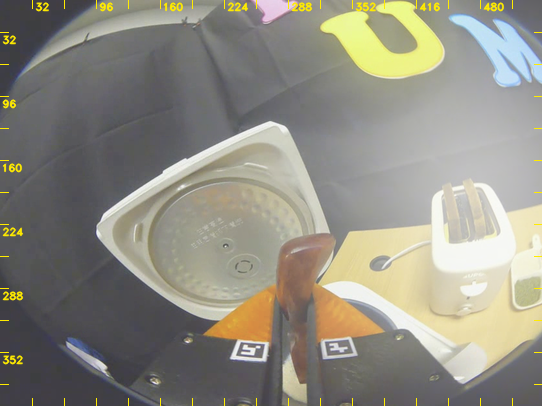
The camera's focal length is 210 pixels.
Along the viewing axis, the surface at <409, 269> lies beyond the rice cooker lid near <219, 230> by 17.2 centimetres.
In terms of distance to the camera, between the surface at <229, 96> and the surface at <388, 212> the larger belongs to the surface at <229, 96>.
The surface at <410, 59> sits 35.3 centimetres from the camera.
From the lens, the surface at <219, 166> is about 18.9 centimetres away.
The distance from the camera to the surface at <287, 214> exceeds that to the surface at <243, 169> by 3.7 centimetres.
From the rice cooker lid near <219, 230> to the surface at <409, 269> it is 44.1 centimetres.
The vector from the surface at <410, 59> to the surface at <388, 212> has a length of 59.9 centimetres.
